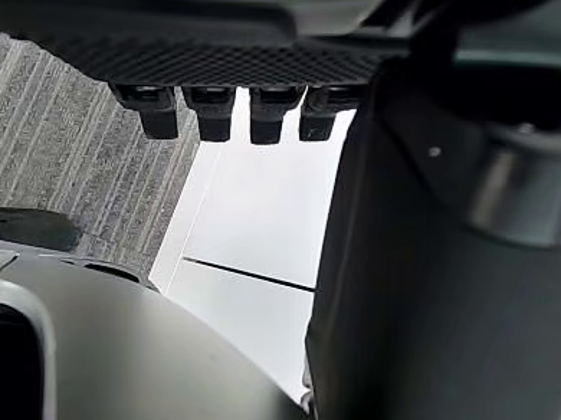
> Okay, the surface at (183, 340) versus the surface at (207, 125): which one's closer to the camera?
the surface at (183, 340)
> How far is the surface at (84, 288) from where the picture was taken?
0.079 metres
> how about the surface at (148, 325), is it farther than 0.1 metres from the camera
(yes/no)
no
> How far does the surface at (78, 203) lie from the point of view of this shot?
0.580 metres
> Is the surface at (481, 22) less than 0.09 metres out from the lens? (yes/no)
yes
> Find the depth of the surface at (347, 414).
0.058 metres
